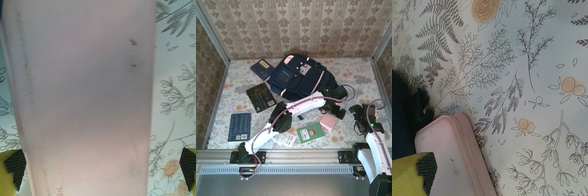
Gripper pointing at the case at 449,159 with under 49 millimetres of offset from its axis? Return JSON.

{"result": false}

Forward distance along the gripper's pointing direction, fingertips to the case at 449,159 in mm? A rough figure will do. Return JSON.

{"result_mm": 59}

